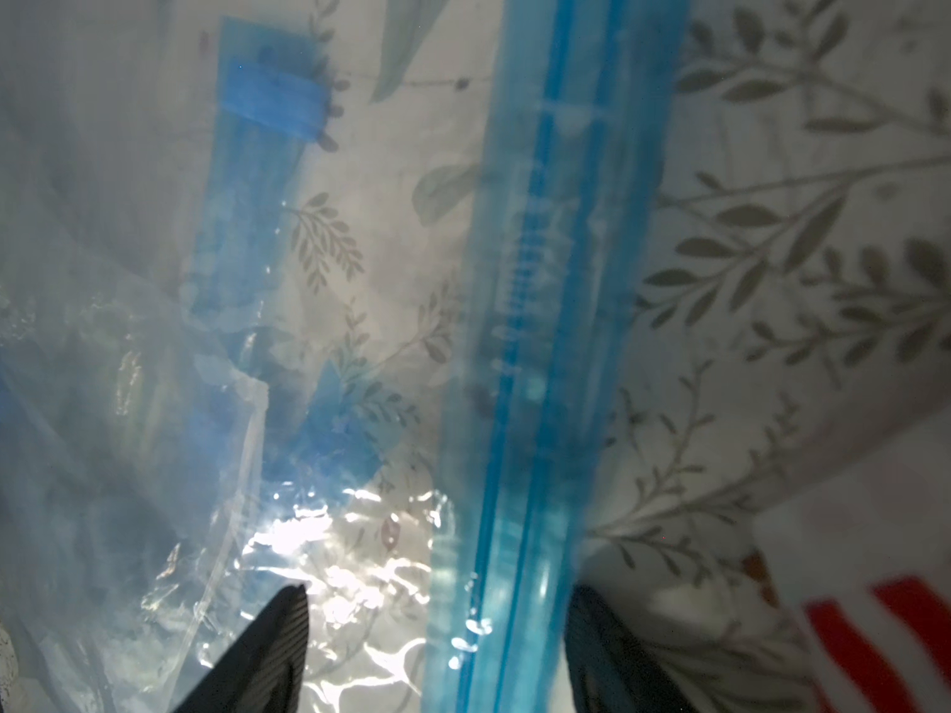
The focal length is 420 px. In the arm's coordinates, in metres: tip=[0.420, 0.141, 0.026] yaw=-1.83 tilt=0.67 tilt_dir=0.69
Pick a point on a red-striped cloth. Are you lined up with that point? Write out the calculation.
Red-striped cloth: at (914, 557)
Going straight down, the gripper lands at: (478, 576)
Error right in the image ≈ 0.074 m
Error up in the image ≈ 0.028 m
Image right, in the arm's axes = (cos(yaw), sin(yaw)) = (cos(-1.83), sin(-1.83)) = (-0.256, -0.967)
Image up, in the arm's axes = (-sin(yaw), cos(yaw)) = (0.967, -0.256)
Move = error right · image right + error up · image up = 0.074 · (-0.256, -0.967) + 0.028 · (0.967, -0.256) = (0.008, -0.079) m
Target = tip + move = (0.420, 0.141) + (0.008, -0.079) = (0.428, 0.062) m
Length of the move = √(0.008² + (-0.079)²) = 0.079 m
Lined up (within 0.02 m)? 0.079 ≥ 0.02, so no
